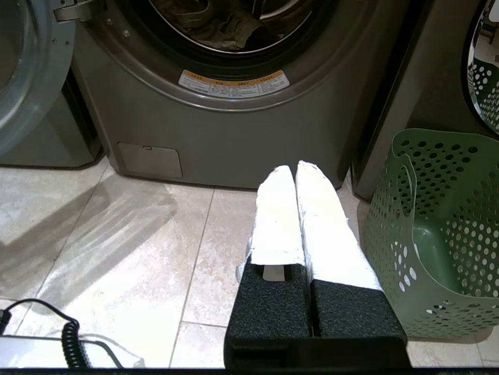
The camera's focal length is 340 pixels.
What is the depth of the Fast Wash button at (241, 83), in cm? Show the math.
Real span ~ 23.5 cm
Opposite edges: (179, 83), (289, 84)
Apparent span = sqrt((289 - 179)**2 + (84 - 83)**2) = 110 px
Distance from the camera = focal length * real span / apparent span = 340 * 23.5 / 110 = 72.6 cm
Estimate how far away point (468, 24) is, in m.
0.572
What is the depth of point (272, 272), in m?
0.083
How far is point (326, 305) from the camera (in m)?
0.075
